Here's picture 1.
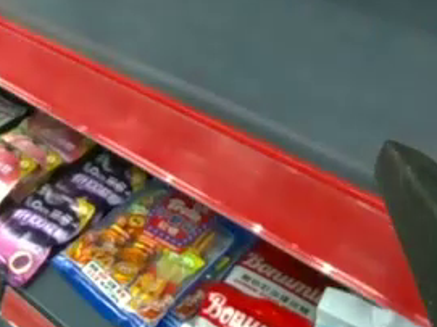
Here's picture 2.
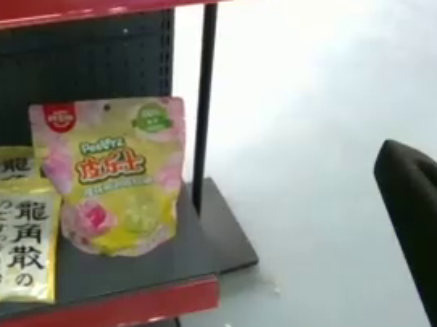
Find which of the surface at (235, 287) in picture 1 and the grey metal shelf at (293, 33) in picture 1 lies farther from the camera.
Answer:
the surface at (235, 287) in picture 1
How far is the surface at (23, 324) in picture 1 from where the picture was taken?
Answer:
64.5 centimeters
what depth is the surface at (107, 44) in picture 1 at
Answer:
30.6 centimeters
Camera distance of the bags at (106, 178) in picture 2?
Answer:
61.6 centimeters
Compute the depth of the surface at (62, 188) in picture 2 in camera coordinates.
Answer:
61.3 centimeters
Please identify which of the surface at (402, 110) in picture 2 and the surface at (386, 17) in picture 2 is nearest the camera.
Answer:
the surface at (402, 110) in picture 2
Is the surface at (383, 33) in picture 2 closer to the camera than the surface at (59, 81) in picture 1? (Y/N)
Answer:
N
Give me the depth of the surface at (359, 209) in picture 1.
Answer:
23.3 centimeters
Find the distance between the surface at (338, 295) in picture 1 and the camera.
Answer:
61.5 centimeters
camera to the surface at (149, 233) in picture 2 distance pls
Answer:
67.7 centimeters
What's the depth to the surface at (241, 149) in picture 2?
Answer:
164.1 centimeters
